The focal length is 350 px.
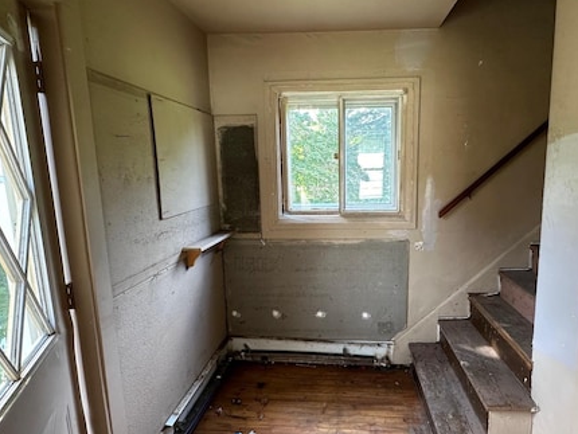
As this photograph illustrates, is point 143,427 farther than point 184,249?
No

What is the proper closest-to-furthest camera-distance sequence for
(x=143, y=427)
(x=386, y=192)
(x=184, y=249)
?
1. (x=143, y=427)
2. (x=184, y=249)
3. (x=386, y=192)

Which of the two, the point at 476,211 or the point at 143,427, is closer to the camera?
the point at 143,427

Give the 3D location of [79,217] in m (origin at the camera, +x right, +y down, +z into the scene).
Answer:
(-0.72, 0.00, 1.31)

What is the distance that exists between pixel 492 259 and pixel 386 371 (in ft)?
3.68

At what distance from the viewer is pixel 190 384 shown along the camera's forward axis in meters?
2.18

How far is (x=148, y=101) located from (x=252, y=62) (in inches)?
38.3

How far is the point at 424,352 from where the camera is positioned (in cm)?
235

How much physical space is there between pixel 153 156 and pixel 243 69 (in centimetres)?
106

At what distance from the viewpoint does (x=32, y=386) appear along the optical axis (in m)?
1.11

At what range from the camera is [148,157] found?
68.7 inches

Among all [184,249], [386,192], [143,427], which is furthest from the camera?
[386,192]

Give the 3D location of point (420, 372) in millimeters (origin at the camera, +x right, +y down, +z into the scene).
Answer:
(860, 1012, 2147)

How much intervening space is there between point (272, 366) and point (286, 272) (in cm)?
73

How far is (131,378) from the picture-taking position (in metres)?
1.59

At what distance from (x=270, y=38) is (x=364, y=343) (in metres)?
2.30

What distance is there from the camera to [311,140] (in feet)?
8.36

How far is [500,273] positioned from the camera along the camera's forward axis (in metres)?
2.25

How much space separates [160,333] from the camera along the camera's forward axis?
72.7 inches

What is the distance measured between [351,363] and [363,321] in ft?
1.09

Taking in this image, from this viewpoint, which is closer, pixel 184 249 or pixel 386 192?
pixel 184 249

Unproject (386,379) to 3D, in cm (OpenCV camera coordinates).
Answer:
(70, 116, 238)

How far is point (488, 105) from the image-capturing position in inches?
85.7
